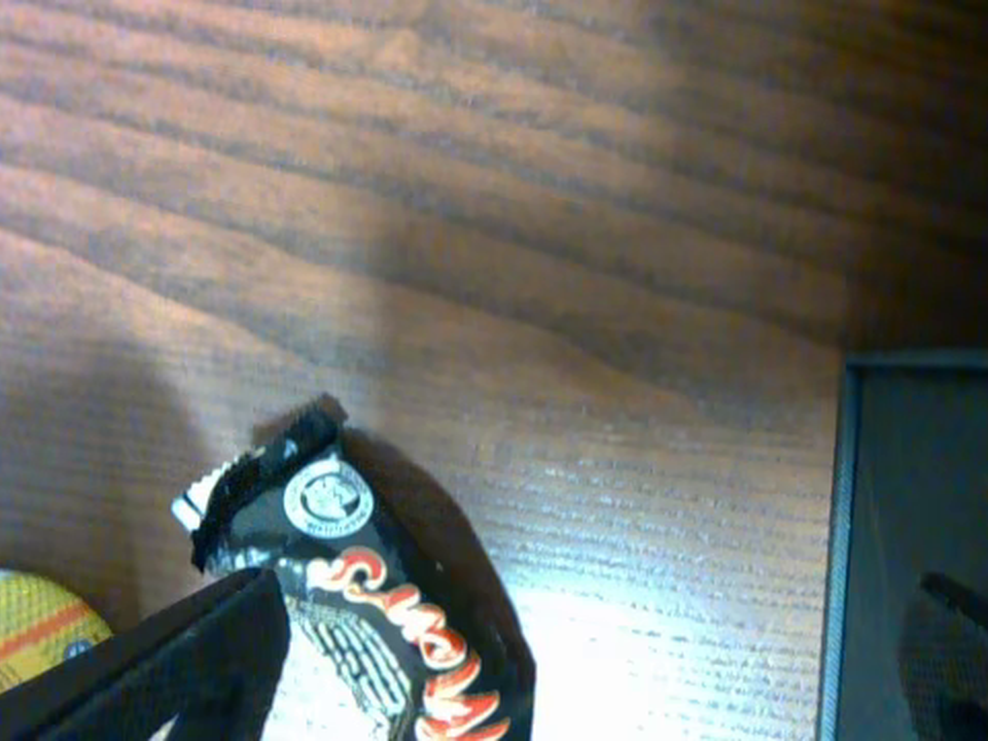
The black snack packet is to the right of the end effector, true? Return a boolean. false
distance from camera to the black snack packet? 0.121 m
